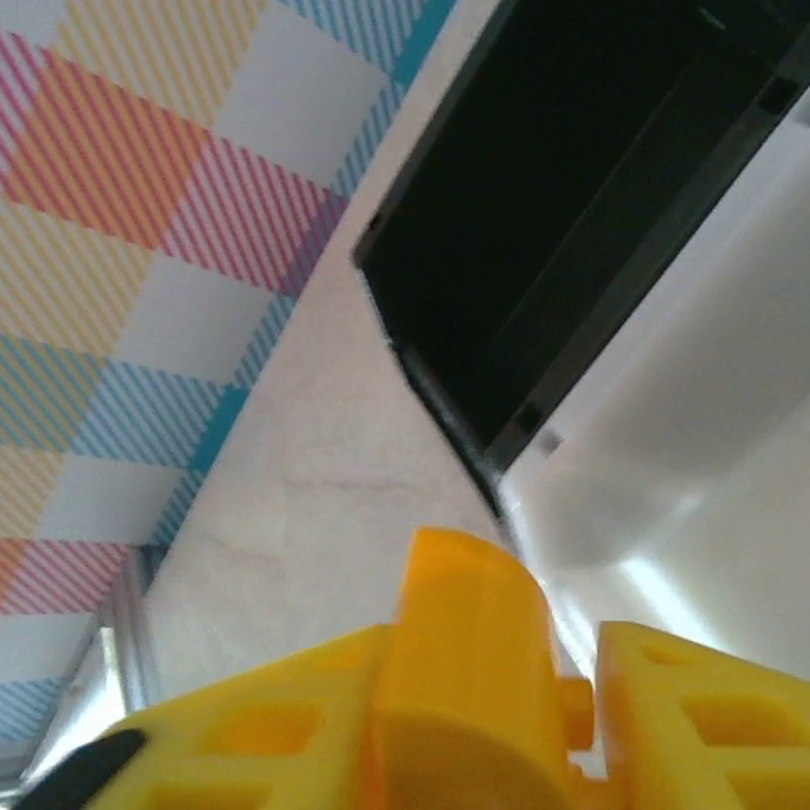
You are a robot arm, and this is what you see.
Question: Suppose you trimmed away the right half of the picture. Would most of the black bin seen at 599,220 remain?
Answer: no

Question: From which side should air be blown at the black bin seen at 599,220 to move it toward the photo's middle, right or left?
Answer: right

